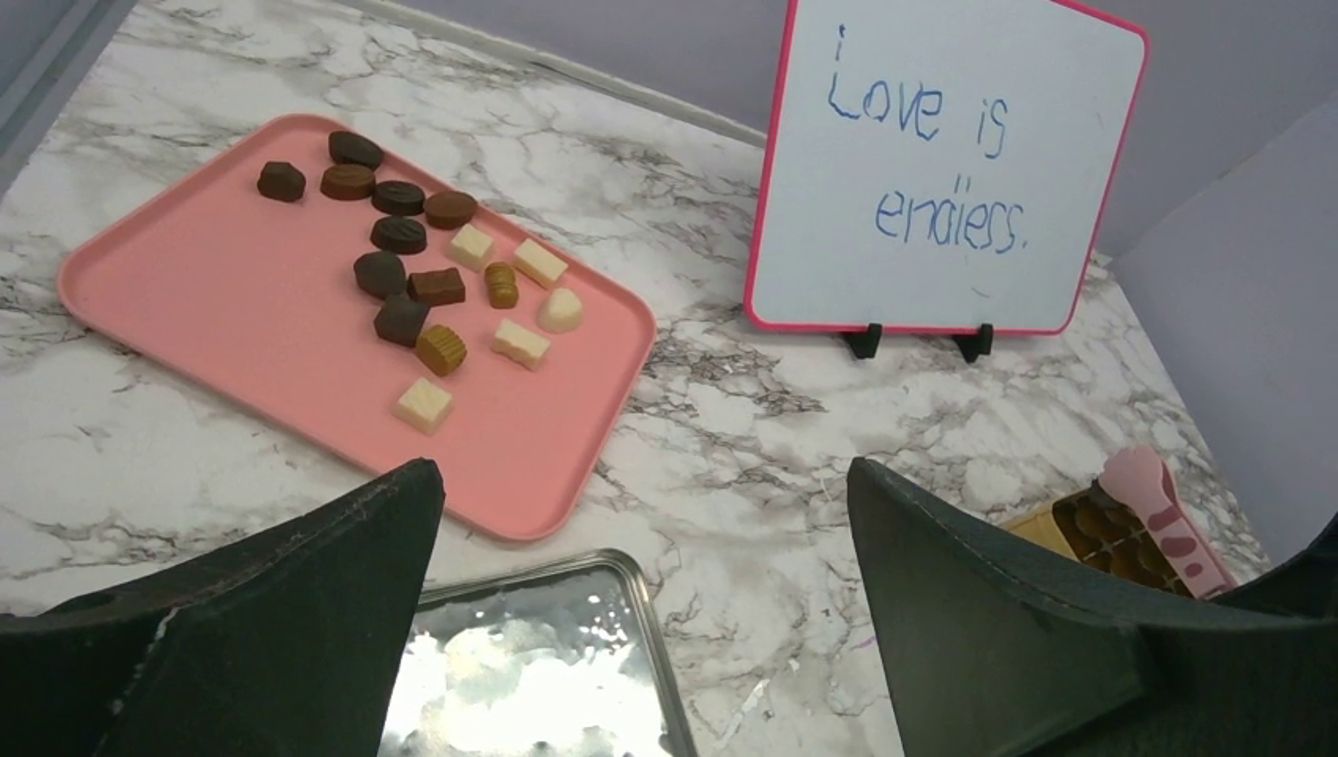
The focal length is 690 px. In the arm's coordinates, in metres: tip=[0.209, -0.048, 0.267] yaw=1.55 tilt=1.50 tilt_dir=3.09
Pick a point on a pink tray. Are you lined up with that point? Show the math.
Pink tray: pixel (210, 283)
Where the gripper would land if lowered vertically: (456, 699)
Error right in the image ≈ -0.181 m
Error up in the image ≈ 0.212 m
Image right, in the arm's axes = (cos(yaw), sin(yaw)) = (cos(1.55), sin(1.55)) = (0.021, 1.000)
Image up, in the arm's axes = (-sin(yaw), cos(yaw)) = (-1.000, 0.021)
Move = error right * image right + error up * image up = -0.181 * (0.021, 1.000) + 0.212 * (-1.000, 0.021) = (-0.216, -0.177) m
Goal = tip + move = (0.209, -0.048) + (-0.216, -0.177) = (-0.007, -0.225) m
Distance to move = sqrt((-0.216)^2 + (-0.177)^2) = 0.279 m
Lined up (within 0.02 m)? 0.279 >= 0.02, so no
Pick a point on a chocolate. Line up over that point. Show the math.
Chocolate: pixel (396, 232)
Where the gripper would land if lowered vertically: (456, 699)
Error right in the image ≈ -0.093 m
Error up in the image ≈ 0.281 m
Image right, in the arm's axes = (cos(yaw), sin(yaw)) = (cos(1.55), sin(1.55)) = (0.021, 1.000)
Image up, in the arm's axes = (-sin(yaw), cos(yaw)) = (-1.000, 0.021)
Move = error right * image right + error up * image up = -0.093 * (0.021, 1.000) + 0.281 * (-1.000, 0.021) = (-0.283, -0.087) m
Goal = tip + move = (0.209, -0.048) + (-0.283, -0.087) = (-0.074, -0.135) m
Distance to move = sqrt((-0.283)^2 + (-0.087)^2) = 0.296 m
Lined up before the move (within 0.02 m)? 0.296 >= 0.02, so no
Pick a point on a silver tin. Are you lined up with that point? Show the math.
Silver tin: pixel (537, 674)
Where the gripper would land if lowered vertically: (456, 699)
Error right in the image ≈ 0.040 m
Error up in the image ≈ 0.016 m
Image right, in the arm's axes = (cos(yaw), sin(yaw)) = (cos(1.55), sin(1.55)) = (0.021, 1.000)
Image up, in the arm's axes = (-sin(yaw), cos(yaw)) = (-1.000, 0.021)
Move = error right * image right + error up * image up = 0.040 * (0.021, 1.000) + 0.016 * (-1.000, 0.021) = (-0.015, 0.040) m
Goal = tip + move = (0.209, -0.048) + (-0.015, 0.040) = (0.194, -0.008) m
Distance to move = sqrt((-0.015)^2 + 0.040^2) = 0.043 m
Lined up (within 0.02 m)? 0.043 >= 0.02, so no
